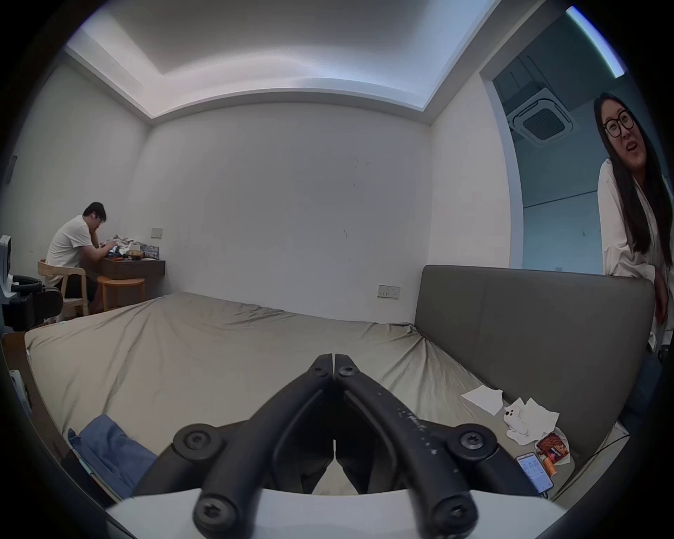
distance from camera to the surface at column 420, row 329? Roughly is fine.
Somewhere near 1.3m.

Which of the surface at column 422, row 314 and the surface at column 202, row 314 is at the greater distance from the camera?
The surface at column 422, row 314 sits farther back.

Is the surface at column 431, row 166 or is the surface at column 209, row 340 the farther one from the camera?
The farther one is the surface at column 431, row 166.

Say the depth of the surface at column 425, row 210. Roughly is fine.
It's roughly 1.5m from the lens.

Estimate depth: the surface at column 425, row 197. Roughly is fine.
It's roughly 1.5m from the lens.

